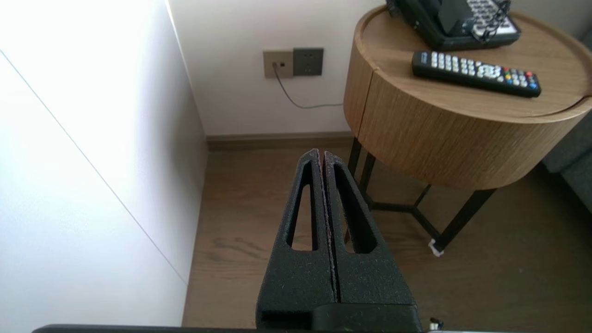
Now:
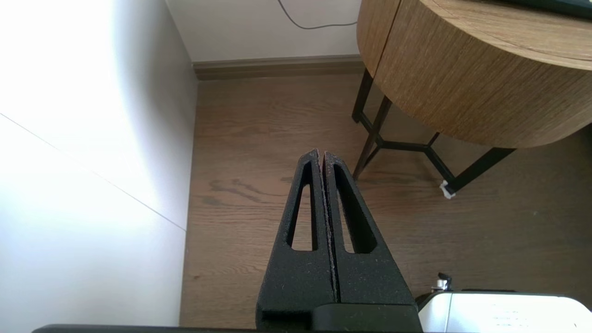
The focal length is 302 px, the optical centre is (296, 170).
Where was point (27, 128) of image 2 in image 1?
[92, 160]
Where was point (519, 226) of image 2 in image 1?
[508, 283]
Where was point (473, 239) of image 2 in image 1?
[466, 295]
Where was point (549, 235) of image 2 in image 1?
[538, 292]
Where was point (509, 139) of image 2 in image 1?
[467, 181]
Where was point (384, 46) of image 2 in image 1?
[363, 112]
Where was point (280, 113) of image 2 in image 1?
[281, 178]
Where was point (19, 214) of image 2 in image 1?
[76, 223]
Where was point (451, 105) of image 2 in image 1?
[417, 153]
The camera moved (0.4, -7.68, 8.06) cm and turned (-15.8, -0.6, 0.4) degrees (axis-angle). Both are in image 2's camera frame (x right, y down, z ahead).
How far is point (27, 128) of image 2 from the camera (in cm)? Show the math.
Match in image 1: (92, 160)
Lens distortion: small
Corrected for the turn = (92, 160) rotated by (15.8, 0.6, -0.4) degrees = (87, 76)
Parallax in x = 87 - 27 = 60 px
Pixels from centre = 87 - 296 = -209 px
Depth = (focal length * move right - pixels from centre * move ahead) / parallax = (302 * 0.4 - (-209) * 8.06) / 60 = (120.8 - (-1684.54)) / 60 = 1805.34 / 60 = 30.1 cm
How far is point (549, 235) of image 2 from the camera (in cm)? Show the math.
Match in image 1: (538, 292)
Lens distortion: small
Corrected for the turn = (538, 292) rotated by (15.8, 0.6, -0.4) degrees = (527, 202)
Parallax in y = 202 - 235 = -33 px
Pixels from centre = 202 - 170 = 32 px
Depth = (focal length * move down - pixels from centre * move ahead) / parallax = (302 * (-7.68) - 32 * 8.06) / (-33) = (-2319.36 - 257.92) / (-33) = -2577.28 / (-33) = 78.1 cm
